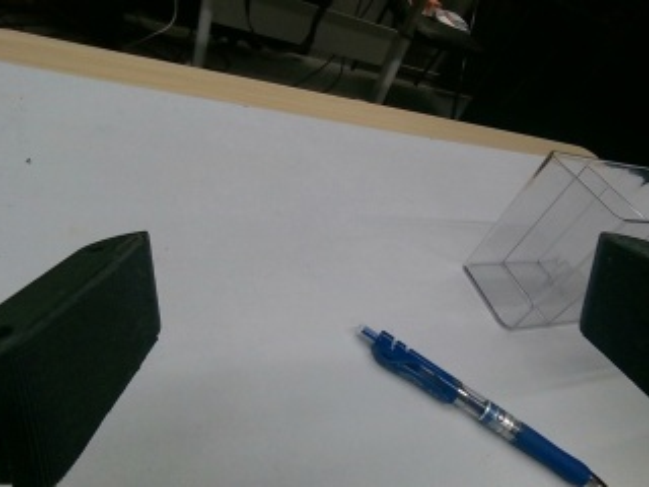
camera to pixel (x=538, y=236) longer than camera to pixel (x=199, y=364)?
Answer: yes
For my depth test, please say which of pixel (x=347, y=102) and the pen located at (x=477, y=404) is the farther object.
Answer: pixel (x=347, y=102)
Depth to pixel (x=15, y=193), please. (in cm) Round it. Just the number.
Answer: 24
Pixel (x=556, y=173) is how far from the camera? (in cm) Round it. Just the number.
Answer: 25
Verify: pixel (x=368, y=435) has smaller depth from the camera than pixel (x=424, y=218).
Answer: yes
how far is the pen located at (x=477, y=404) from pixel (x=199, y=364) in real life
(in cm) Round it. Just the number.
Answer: 14
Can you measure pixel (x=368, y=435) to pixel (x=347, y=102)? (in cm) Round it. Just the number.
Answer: 39
